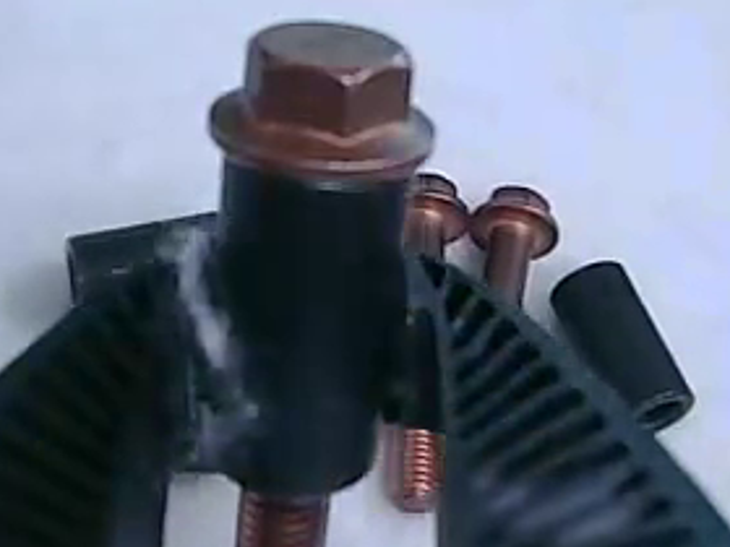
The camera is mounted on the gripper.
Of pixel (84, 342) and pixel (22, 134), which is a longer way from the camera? pixel (22, 134)
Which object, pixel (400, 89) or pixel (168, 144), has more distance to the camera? pixel (168, 144)
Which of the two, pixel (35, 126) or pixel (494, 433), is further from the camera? pixel (35, 126)
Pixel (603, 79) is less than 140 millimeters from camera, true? no
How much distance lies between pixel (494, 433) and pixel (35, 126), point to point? approximately 210 millimeters
